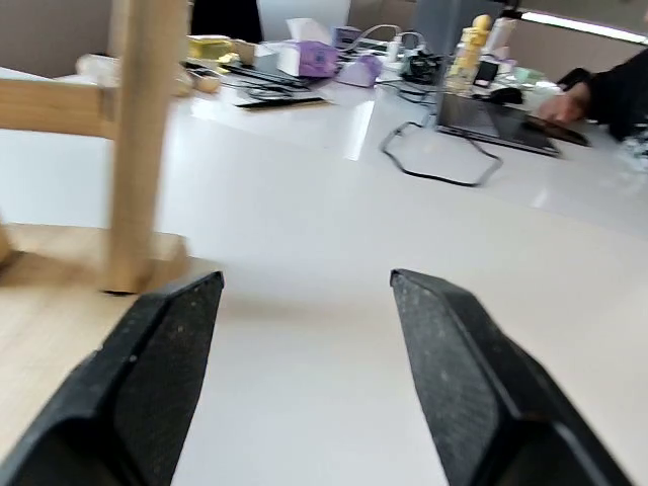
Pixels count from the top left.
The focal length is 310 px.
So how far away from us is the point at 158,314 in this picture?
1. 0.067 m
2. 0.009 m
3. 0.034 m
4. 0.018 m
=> 1
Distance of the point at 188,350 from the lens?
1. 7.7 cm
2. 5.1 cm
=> 1
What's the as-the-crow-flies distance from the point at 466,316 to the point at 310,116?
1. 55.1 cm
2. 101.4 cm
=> 1
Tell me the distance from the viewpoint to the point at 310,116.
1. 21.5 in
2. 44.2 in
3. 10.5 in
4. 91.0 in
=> 1
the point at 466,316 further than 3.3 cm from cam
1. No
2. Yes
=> 2
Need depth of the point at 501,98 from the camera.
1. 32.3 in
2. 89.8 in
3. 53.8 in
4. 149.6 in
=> 1
